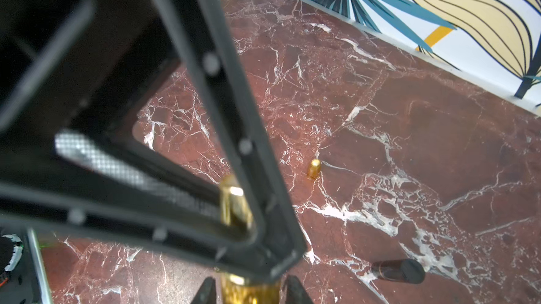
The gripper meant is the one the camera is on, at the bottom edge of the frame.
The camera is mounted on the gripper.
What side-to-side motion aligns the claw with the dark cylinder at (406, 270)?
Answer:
144 mm to the right
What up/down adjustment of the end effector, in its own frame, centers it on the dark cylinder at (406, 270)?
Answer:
75 mm down
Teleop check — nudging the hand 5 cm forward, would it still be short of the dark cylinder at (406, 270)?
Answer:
Yes
